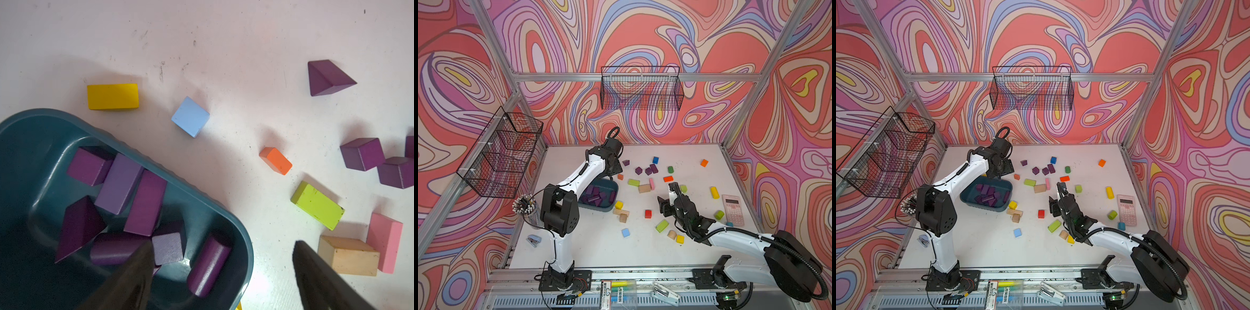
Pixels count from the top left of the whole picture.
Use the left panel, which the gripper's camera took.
To line the gripper up with the prism at (325, 77), it needs to move 0.116 m to the right.
To center the storage bin at (14, 149) on the tool axis, the gripper moves 0.180 m to the left and 0.020 m up.
Depth-wise, along the approach, the storage bin at (14, 149) lies in front of the fingers by 0.075 m.
The forward distance from the fingertips along the approach axis to the prism at (325, 77) is 0.152 m.
In the tool frame, the up-or-down offset from the tool line to the prism at (325, 77) is 0.066 m up.
